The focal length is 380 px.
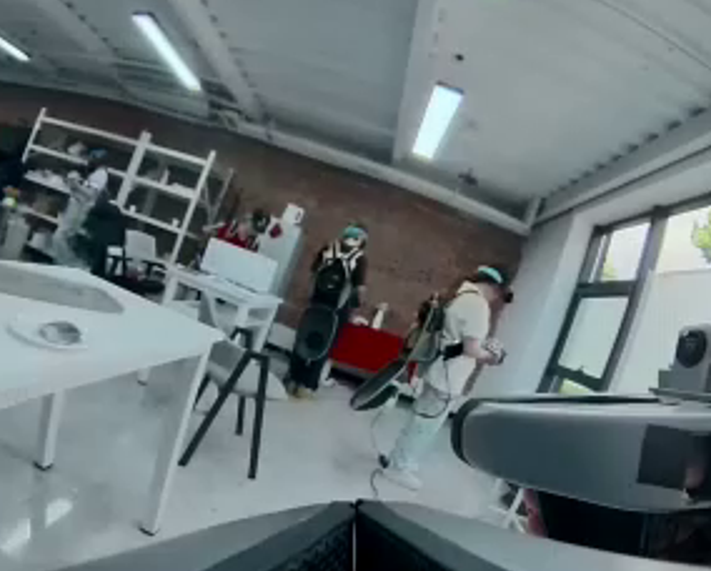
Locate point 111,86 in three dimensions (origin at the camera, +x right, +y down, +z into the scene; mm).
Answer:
(-3559, -2976, 4704)

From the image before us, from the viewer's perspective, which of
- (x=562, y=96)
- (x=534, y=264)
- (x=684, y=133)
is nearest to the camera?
(x=684, y=133)

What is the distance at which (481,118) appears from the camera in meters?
3.181

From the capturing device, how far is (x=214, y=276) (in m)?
2.575

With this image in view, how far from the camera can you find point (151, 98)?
4566 mm

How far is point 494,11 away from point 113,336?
2.549m

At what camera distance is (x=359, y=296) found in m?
3.184

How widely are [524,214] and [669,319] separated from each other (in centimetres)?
248.7

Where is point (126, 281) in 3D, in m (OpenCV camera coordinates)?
(-2.042, -0.053, 3.091)

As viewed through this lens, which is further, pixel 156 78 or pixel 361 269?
pixel 156 78

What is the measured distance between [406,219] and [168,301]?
3.192 m

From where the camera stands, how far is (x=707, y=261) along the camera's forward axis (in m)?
2.083

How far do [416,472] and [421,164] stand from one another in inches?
137.89

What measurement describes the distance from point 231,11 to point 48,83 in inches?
170.75

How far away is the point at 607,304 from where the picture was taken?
3032mm

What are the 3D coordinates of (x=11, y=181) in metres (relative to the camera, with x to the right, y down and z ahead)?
(-4.861, -1.552, 4.219)

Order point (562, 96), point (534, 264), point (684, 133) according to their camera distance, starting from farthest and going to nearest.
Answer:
point (534, 264), point (562, 96), point (684, 133)

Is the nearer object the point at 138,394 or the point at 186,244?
the point at 138,394

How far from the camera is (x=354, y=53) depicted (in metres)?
2.961

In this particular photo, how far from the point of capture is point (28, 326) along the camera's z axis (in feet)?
1.711

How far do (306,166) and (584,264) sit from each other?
3438mm

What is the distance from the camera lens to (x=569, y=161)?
10.588ft
